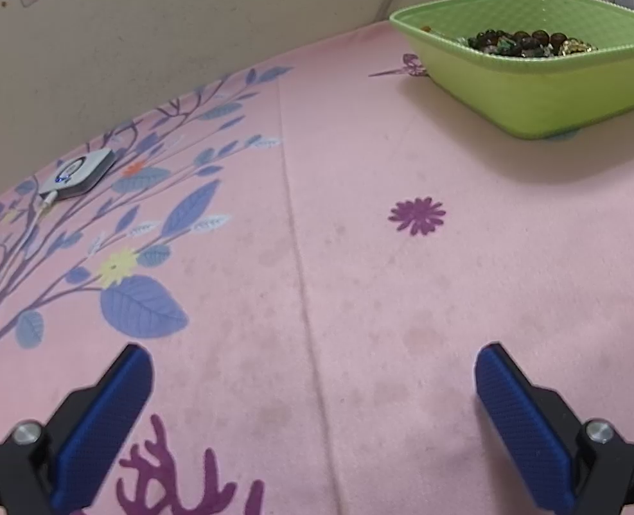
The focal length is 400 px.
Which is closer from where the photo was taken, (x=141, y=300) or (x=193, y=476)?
(x=193, y=476)

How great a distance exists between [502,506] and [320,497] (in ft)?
0.184

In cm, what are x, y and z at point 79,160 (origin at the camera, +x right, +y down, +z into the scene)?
(-25.3, -10.1, 35.8)

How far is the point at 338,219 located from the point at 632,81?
0.197 meters

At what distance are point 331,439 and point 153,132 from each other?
1.216 ft

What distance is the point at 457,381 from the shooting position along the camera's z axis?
0.400 feet

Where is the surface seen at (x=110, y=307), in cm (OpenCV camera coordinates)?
(-11.5, 2.9, 19.8)

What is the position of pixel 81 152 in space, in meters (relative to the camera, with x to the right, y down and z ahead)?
(-0.290, -0.128, 0.413)

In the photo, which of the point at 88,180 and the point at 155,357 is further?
the point at 88,180

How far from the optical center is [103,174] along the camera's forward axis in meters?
0.341

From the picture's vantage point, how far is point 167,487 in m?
0.121

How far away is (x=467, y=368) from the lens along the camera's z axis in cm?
12.4

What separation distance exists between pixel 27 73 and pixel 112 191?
0.760 ft

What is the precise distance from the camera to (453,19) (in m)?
0.272

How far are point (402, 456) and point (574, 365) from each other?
2.58 inches

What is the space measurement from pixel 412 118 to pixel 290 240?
123 millimetres

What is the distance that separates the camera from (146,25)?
346mm

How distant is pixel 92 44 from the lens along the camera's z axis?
0.342 m

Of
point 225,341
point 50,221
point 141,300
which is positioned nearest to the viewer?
point 225,341

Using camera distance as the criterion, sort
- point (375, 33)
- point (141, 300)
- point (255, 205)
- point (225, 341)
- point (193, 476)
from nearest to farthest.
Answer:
1. point (193, 476)
2. point (225, 341)
3. point (141, 300)
4. point (255, 205)
5. point (375, 33)

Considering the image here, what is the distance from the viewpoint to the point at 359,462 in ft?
0.370

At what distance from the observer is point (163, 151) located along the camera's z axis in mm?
329

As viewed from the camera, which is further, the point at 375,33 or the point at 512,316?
the point at 375,33
